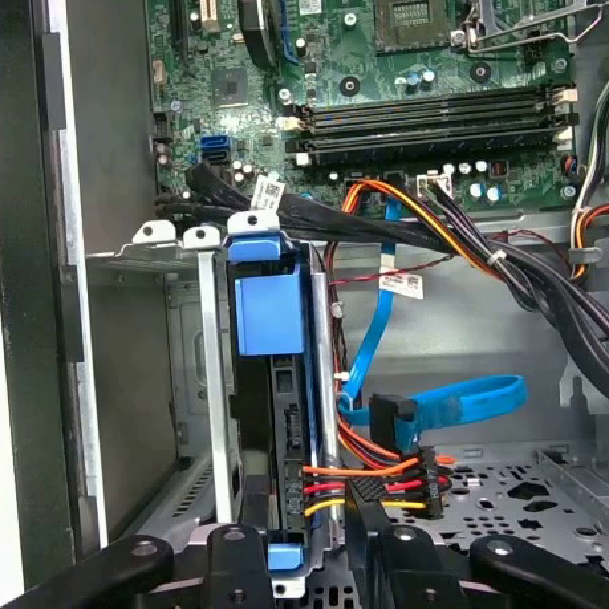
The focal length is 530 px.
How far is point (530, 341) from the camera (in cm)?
32.0
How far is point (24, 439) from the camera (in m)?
0.168
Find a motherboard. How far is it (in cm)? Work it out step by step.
Location: (321, 81)
Endpoints: (153, 92), (573, 92)
Apparent size = 573 - 153 = 420 px
Real size ~ 24.0 cm
Depth = focal length * real size / apparent size = 530 * 24.0 / 420 = 30.3 cm
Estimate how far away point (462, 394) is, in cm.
20.7
